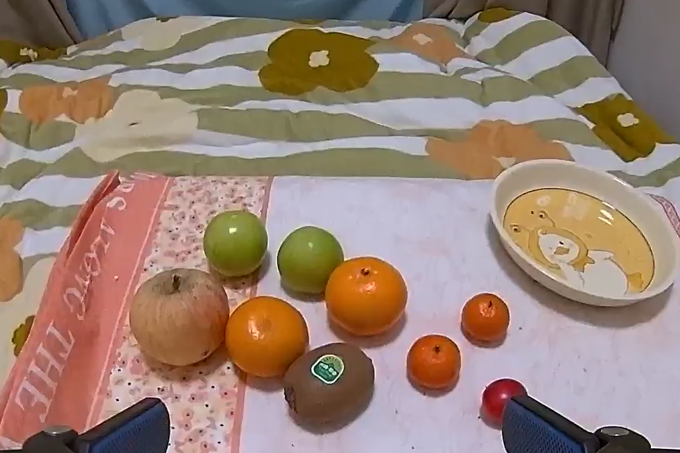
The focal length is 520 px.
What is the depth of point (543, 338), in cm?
39.5
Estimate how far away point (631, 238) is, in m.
0.468
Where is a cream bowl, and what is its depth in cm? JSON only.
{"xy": [519, 179], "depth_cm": 50.1}
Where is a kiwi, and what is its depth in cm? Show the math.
Location: (327, 386)
Edge pixels: (287, 402), (373, 371)
Apparent span = √((373 - 287)² + (402 - 371)²) = 91 px
Actual span ≈ 6.1 cm
Distance = focal length × actual span / apparent span = 520 × 6.1 / 91 = 34.9 cm
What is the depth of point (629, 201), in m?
0.485
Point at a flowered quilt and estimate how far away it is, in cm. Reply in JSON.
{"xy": [11, 133], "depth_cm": 90.5}
